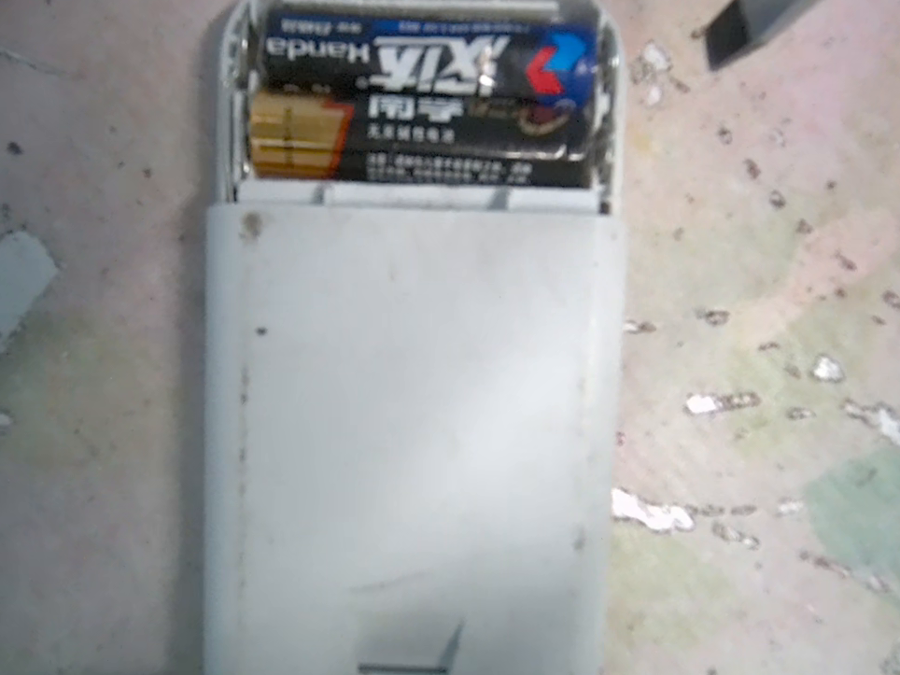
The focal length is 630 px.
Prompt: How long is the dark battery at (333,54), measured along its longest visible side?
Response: roughly 4.4 cm

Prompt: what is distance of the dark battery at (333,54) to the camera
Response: roughly 8.2 cm

